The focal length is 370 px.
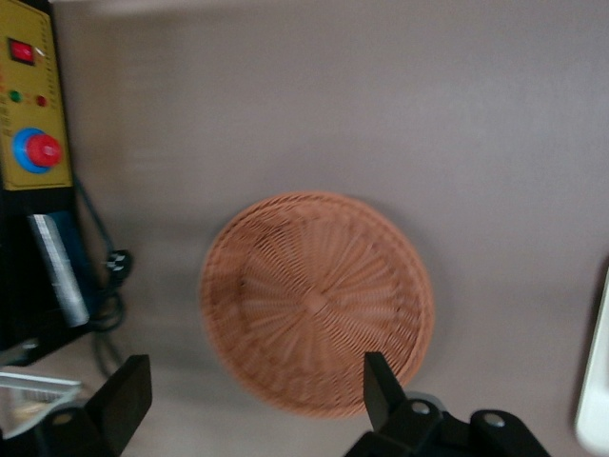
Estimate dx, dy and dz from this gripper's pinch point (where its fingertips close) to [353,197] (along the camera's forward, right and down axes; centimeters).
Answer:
(30.8, 7.1, -9.8)

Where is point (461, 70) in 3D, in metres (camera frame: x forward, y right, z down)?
(0.421, 0.178, -0.187)

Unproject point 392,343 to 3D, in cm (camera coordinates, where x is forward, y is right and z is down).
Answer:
(47.2, 10.9, 14.1)

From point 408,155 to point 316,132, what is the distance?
118 millimetres

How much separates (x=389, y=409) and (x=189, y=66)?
498 mm

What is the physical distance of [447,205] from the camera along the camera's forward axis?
0.45m

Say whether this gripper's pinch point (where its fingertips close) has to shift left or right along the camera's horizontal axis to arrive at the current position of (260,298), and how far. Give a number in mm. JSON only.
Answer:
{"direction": "left", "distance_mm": 53}

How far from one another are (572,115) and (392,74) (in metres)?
0.20

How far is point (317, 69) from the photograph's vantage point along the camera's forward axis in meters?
0.45

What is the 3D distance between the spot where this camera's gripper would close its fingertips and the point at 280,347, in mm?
368

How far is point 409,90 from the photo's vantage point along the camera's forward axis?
1.432 feet

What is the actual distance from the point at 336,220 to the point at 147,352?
0.38 metres

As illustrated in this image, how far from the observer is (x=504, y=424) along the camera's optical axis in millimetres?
95

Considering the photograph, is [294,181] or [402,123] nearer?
[402,123]

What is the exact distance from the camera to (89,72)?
0.52 meters

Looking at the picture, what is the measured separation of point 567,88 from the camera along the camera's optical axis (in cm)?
40.4

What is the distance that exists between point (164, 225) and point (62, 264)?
135 millimetres

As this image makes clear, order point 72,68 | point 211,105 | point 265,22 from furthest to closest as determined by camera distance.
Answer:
point 72,68, point 211,105, point 265,22

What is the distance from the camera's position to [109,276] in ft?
1.78

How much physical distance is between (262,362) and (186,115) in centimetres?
35.4

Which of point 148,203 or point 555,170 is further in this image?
point 148,203

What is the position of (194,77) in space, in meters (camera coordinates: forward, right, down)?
(0.487, -0.149, -0.206)

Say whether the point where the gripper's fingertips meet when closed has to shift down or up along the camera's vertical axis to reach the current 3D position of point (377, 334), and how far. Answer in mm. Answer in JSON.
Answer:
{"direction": "down", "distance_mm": 81}

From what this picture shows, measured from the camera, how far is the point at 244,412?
22.31 inches

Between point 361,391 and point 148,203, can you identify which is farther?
point 148,203

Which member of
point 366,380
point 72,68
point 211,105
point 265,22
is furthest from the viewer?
point 72,68

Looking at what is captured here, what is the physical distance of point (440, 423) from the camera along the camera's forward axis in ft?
0.33
